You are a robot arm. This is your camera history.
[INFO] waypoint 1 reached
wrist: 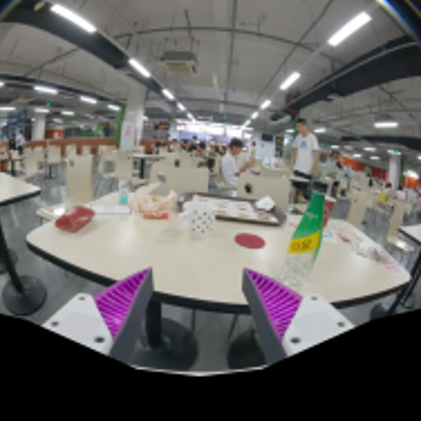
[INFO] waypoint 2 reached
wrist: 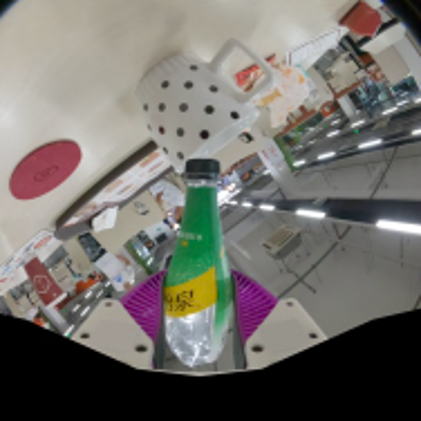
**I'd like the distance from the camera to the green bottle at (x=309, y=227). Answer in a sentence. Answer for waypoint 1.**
The camera sees the green bottle at (x=309, y=227) at a depth of 31 cm.

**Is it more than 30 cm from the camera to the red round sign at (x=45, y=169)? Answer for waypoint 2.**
no

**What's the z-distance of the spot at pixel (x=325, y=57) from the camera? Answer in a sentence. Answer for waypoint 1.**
The spot at pixel (x=325, y=57) lies at roughly 251 cm from the camera.

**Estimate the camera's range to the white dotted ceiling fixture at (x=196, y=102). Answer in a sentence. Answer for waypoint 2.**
The white dotted ceiling fixture at (x=196, y=102) appears at a camera distance of 12 cm.

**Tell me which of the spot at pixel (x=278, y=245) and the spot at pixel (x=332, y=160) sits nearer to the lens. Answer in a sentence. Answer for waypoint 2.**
Between the spot at pixel (x=278, y=245) and the spot at pixel (x=332, y=160), the one closer to the camera is the spot at pixel (x=278, y=245).

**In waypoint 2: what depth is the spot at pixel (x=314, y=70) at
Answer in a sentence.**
In camera coordinates, the spot at pixel (x=314, y=70) has a depth of 91 cm.

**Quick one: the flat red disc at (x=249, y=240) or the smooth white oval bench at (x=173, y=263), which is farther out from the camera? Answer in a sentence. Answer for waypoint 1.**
Comparing the flat red disc at (x=249, y=240) and the smooth white oval bench at (x=173, y=263), the more distant object is the flat red disc.

